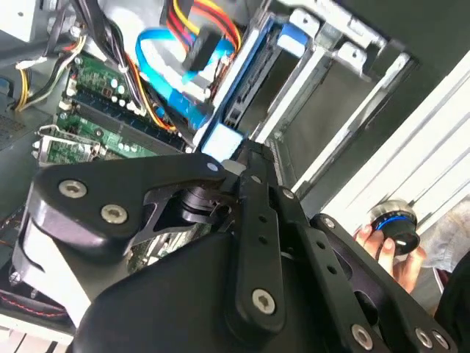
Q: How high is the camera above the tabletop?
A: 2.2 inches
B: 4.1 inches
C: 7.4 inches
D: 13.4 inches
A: D
